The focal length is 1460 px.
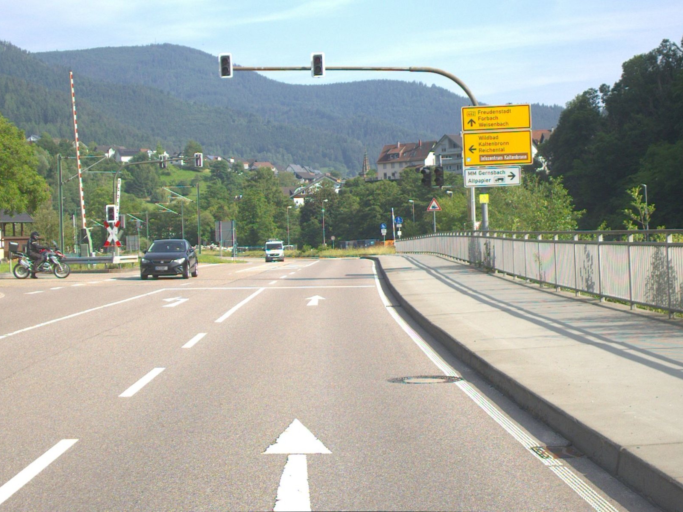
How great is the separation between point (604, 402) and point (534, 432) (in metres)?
0.77

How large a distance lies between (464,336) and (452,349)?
26cm

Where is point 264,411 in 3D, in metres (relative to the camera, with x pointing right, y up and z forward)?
(-0.68, -1.37, 12.96)

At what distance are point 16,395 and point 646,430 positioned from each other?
6.77 meters

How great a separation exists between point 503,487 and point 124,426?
4008mm

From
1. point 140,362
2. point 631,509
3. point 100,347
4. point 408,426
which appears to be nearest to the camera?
point 631,509

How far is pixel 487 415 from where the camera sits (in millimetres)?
12559

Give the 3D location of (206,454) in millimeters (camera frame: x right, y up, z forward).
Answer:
(-963, -1403, 10431)

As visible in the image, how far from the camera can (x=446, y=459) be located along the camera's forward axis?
1020cm

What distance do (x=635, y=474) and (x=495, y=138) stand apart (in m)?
38.4

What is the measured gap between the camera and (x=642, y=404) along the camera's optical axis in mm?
11515

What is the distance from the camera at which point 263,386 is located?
1522cm

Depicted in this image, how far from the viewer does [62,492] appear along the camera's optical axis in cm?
879

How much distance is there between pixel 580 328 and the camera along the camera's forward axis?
20195mm

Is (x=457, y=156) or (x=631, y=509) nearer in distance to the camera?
(x=631, y=509)

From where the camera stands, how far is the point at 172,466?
32.6ft

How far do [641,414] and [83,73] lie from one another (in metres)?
56.9

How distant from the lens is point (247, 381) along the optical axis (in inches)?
618

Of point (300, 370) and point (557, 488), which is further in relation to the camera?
point (300, 370)

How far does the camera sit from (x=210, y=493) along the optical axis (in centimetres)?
874

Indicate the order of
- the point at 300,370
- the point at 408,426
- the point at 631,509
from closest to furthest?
the point at 631,509 → the point at 408,426 → the point at 300,370

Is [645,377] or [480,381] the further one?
[480,381]

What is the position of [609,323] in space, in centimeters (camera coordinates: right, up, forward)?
(379, -95, 2069)
